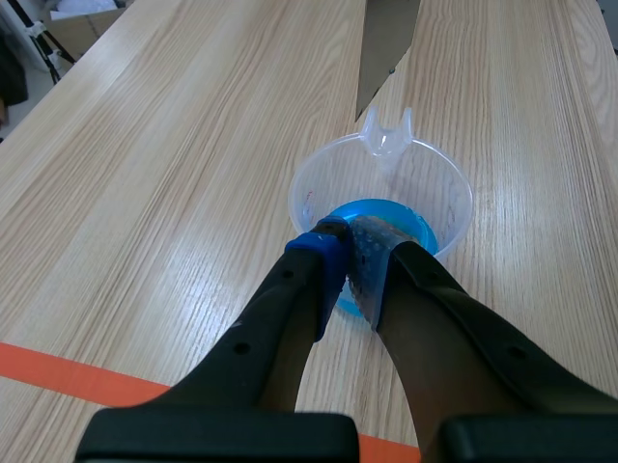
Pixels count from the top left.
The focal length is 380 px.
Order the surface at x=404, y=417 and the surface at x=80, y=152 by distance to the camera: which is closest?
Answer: the surface at x=404, y=417
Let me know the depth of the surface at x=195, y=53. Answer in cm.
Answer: 45.2 cm
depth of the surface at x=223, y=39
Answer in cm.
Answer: 46.5 cm
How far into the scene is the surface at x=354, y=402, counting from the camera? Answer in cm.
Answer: 22.1 cm
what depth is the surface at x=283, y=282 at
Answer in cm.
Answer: 9.0 cm
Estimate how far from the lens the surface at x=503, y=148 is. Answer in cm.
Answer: 32.0 cm
